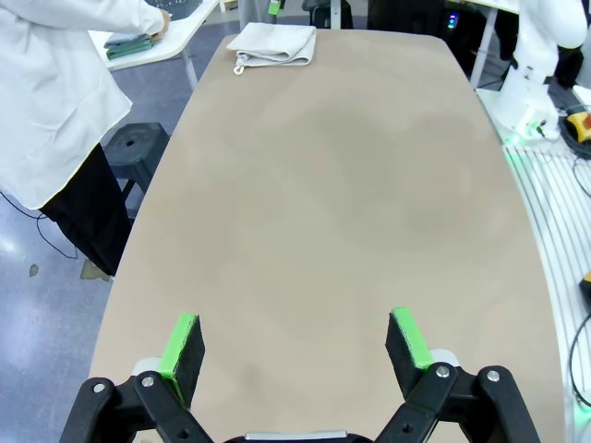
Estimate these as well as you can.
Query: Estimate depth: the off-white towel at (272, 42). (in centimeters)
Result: 69 centimeters.
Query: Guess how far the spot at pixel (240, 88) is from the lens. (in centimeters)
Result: 64 centimeters.
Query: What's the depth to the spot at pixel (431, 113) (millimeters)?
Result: 566 millimeters.
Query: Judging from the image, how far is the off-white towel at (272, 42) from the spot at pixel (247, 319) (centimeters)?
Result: 62 centimeters.
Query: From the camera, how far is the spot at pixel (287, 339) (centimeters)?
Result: 36 centimeters.
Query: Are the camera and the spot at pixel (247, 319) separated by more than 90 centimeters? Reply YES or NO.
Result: NO.
